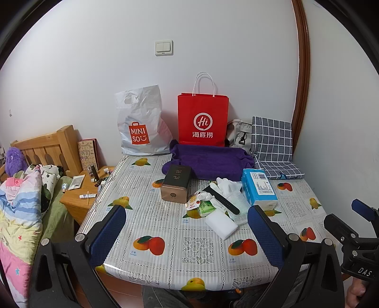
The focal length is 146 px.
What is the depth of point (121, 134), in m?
0.628
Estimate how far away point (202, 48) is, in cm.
55.2
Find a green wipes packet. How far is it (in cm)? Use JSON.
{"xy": [206, 207], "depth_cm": 41.0}
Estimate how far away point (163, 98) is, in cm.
70.0
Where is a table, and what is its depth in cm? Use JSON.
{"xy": [166, 237], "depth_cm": 35.2}
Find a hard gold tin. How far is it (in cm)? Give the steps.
Location: (176, 189)
Edge pixels: (162, 181), (188, 185)
Apparent span = sqrt((188 - 162)^2 + (185 - 181)^2) = 26 px
Real span ≈ 8.2 cm
Depth = focal length * real span / apparent span = 146 * 8.2 / 26 = 46.0 cm
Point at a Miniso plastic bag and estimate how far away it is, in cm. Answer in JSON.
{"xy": [139, 123], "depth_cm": 56.1}
